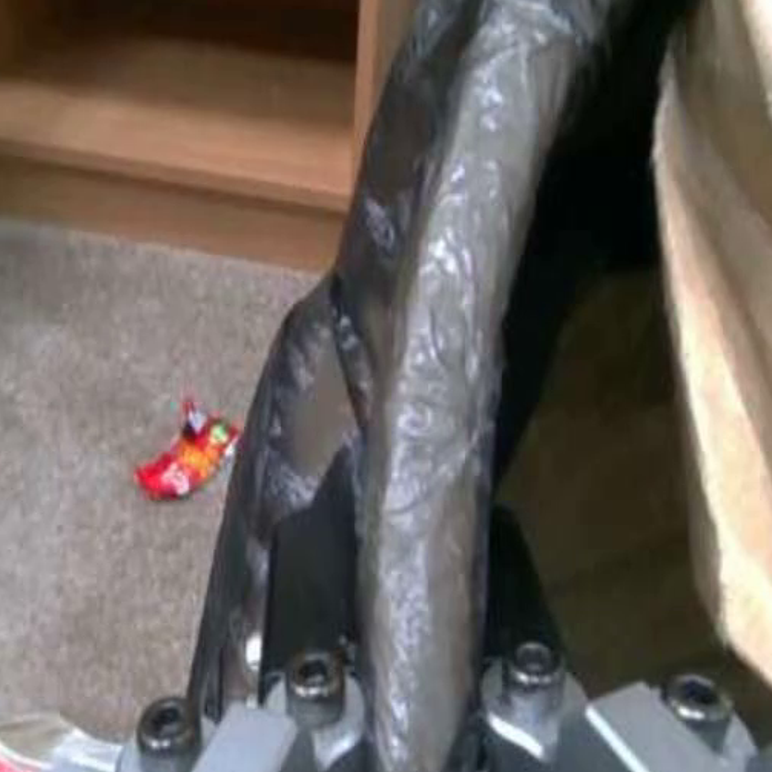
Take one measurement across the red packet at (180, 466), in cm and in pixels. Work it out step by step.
True size ~ 7.1 cm
Edge pixels: (157, 499), (216, 416)
Apparent size = sqrt((216 - 157)**2 + (499 - 416)**2) = 102 px
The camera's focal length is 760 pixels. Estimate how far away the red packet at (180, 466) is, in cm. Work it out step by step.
Depth = focal length * true size / apparent size = 760 * 7.1 / 102 = 52.9 cm
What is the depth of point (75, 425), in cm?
55.7
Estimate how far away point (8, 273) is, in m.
0.66
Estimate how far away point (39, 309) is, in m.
0.63
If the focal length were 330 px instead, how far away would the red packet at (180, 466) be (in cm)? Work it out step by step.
Depth = focal length * true size / apparent size = 330 * 7.1 / 102 = 23.0 cm
